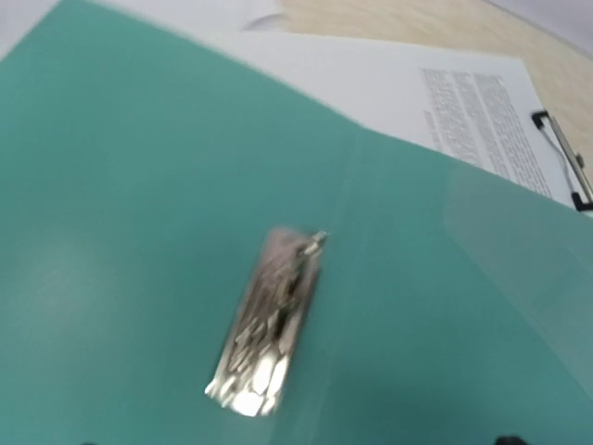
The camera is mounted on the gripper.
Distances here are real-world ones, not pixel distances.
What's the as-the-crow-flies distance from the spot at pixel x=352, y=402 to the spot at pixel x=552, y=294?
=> 16.0 cm
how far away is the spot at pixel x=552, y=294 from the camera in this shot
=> 29.2 cm
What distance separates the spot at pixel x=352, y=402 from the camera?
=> 23.7 cm
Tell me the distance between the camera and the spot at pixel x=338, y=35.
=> 38.0 cm
